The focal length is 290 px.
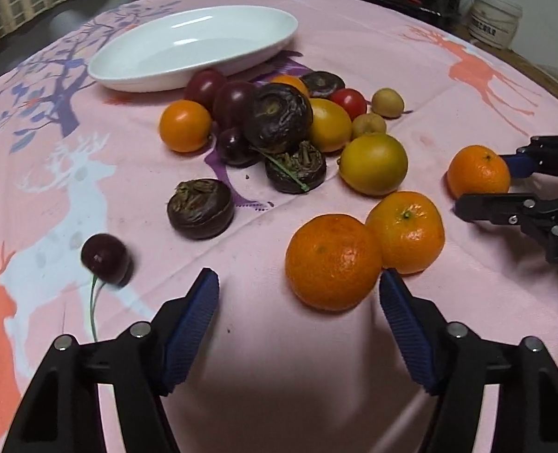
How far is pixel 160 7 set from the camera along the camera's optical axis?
0.460 metres

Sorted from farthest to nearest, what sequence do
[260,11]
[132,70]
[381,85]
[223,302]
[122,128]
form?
[260,11], [132,70], [381,85], [122,128], [223,302]

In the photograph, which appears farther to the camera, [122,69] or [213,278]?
[122,69]

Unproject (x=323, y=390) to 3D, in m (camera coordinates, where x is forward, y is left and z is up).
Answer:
(0.111, -0.018, -0.073)

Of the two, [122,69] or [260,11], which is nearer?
[122,69]

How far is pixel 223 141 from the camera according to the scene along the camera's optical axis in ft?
0.562

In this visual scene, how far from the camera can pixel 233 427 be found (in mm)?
102

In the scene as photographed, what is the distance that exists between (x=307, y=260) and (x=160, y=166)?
0.431 ft

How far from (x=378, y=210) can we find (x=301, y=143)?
60 mm

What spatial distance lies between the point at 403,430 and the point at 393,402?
0.016 metres

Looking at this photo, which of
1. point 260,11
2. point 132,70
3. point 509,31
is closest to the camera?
point 132,70

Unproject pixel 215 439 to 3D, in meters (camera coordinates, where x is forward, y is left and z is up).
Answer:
(0.098, 0.030, -0.095)

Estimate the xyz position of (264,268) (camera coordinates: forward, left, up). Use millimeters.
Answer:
(144, 7, -21)

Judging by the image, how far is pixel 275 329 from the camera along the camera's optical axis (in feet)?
0.418

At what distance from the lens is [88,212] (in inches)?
6.52

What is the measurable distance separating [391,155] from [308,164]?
48 millimetres

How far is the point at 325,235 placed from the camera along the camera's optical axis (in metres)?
0.119

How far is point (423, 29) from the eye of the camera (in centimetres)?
33.8

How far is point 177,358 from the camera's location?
7.3cm

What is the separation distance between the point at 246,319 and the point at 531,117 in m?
0.380

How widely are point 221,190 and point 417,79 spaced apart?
24.8 centimetres

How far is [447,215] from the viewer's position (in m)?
0.158

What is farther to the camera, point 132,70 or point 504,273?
point 132,70
